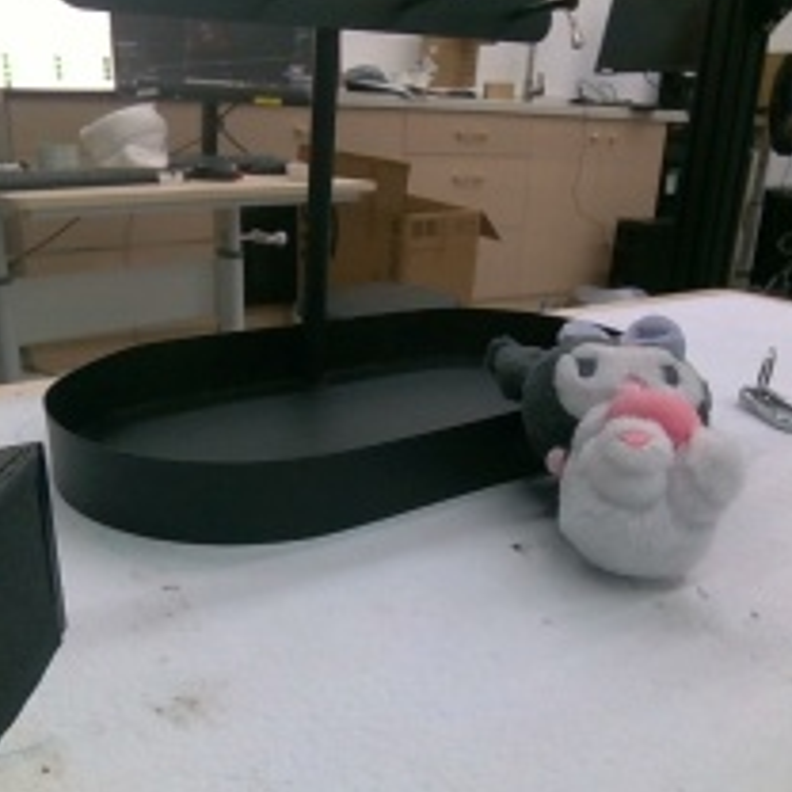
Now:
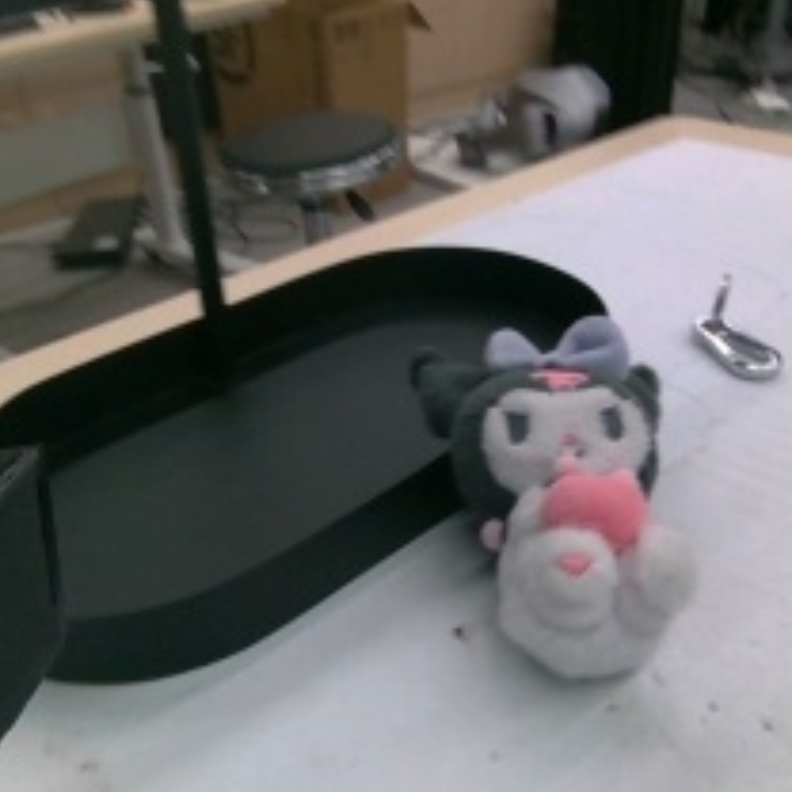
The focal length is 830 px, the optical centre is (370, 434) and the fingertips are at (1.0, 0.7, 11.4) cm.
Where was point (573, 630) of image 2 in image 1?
[629, 505]
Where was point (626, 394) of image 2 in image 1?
[683, 360]
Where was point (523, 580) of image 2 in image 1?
[586, 465]
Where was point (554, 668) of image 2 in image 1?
[606, 567]
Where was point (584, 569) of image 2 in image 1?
[644, 443]
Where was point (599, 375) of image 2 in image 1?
[661, 346]
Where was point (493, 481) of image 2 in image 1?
[560, 409]
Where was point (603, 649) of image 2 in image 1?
[655, 532]
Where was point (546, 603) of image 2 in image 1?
[607, 473]
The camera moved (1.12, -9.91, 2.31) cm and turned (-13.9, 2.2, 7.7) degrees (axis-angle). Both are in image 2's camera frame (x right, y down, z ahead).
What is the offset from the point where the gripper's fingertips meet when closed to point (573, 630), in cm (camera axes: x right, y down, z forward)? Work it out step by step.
Match in image 1: (629, 505)
Lens distortion: small
Without the rotation = (629, 505) rotated by (13.9, -2.2, -7.7) degrees = (591, 270)
Disparity in y = 270 - 630 = -360 px
Pixels from centre = 270 - 434 = -164 px
Depth = (focal length * move down - pixels from centre * move ahead) / disparity = (830 * (-9.91) - (-164) * 2.31) / (-360) = (-8225.3 - (-378.84)) / (-360) = -7846.46 / (-360) = 21.8 cm
Right of the camera = (x - centre x) * depth / focal length = (573 - 370) * 21.8 / 830 = 5.3 cm
Down from the camera = (y - centre y) * depth / focal length = (630 - 434) * 21.8 / 830 = 5.1 cm
Offset = (right, down, depth) - fingertips = (5.3, 5.1, 21.8) - (1.0, 0.7, 11.4) = (4.3, 4.4, 10.4) cm
Would closing now pinch that exact spot? no
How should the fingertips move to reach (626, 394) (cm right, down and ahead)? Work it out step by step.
Match in image 1: (683, 360)
Lens distortion: small
Without the rotation = (683, 360) rotated by (13.9, -2.2, -7.7) degrees = (637, 109)
Disparity in y = 109 - 394 = -285 px
Pixels from centre = 109 - 434 = -325 px
Depth = (focal length * move down - pixels from centre * move ahead) / disparity = (830 * (-9.91) - (-325) * 2.31) / (-285) = (-8225.3 - (-750.75)) / (-285) = -7474.55 / (-285) = 26.2 cm
Right of the camera = (x - centre x) * depth / focal length = (626 - 370) * 26.2 / 830 = 8.1 cm
Down from the camera = (y - centre y) * depth / focal length = (394 - 434) * 26.2 / 830 = -1.3 cm
Offset = (right, down, depth) - fingertips = (8.1, -1.3, 26.2) - (1.0, 0.7, 11.4) = (7.1, -2.0, 14.8) cm
Would closing now pinch that exact spot? no
